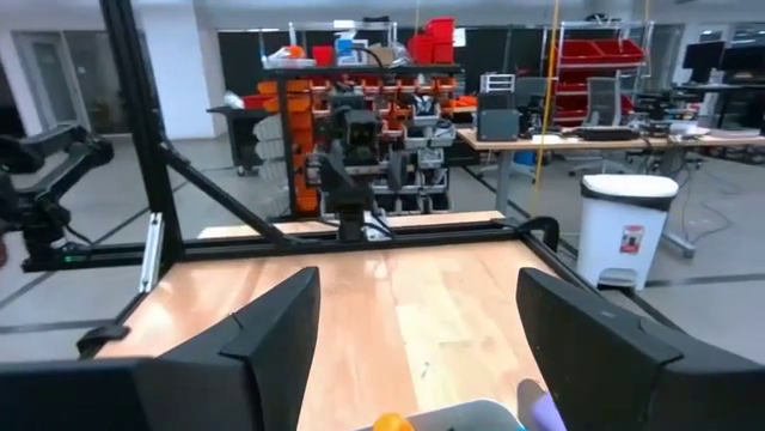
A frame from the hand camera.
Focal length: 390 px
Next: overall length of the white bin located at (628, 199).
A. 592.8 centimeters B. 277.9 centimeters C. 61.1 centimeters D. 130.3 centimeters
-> C.
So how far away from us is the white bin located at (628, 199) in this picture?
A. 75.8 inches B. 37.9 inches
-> A.
